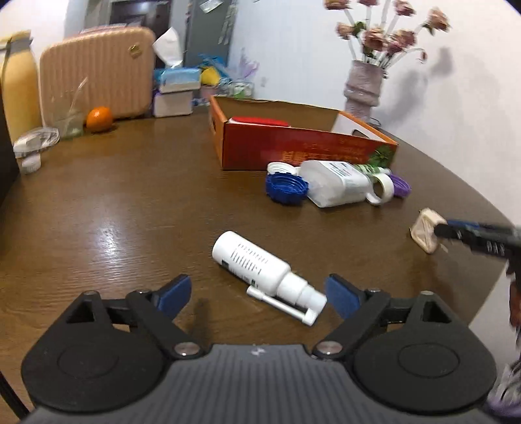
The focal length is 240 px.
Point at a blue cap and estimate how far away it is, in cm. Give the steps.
Position in the image: (286, 189)
Edges: (265, 187), (307, 190)
Size in pixels = sqrt((307 - 265)^2 + (190 - 187)^2) = 42 px
True size: about 5.1 cm
Distance = focal length * true size / size in pixels = 240 * 5.1 / 42 = 29.1 cm
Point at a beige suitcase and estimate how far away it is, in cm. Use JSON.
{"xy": [116, 59], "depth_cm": 39.0}
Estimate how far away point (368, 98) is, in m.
0.69
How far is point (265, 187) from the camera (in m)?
0.32
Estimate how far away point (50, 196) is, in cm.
23.4
